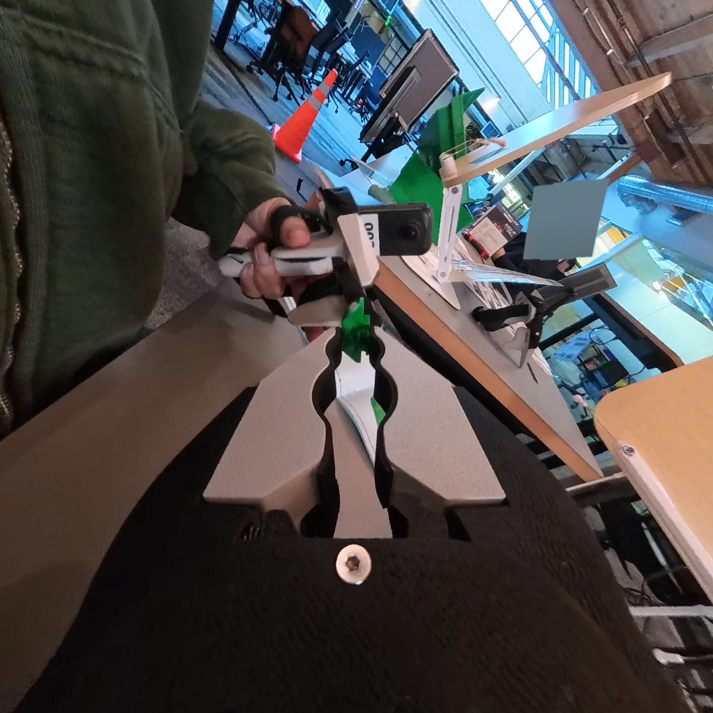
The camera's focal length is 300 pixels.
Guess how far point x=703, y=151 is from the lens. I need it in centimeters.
431.2 centimeters
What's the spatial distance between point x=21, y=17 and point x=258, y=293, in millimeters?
175 millimeters
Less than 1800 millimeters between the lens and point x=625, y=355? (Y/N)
N
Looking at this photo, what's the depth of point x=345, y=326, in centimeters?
13.4 centimeters
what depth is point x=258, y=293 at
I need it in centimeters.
25.3 centimeters
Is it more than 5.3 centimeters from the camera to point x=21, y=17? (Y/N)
Y
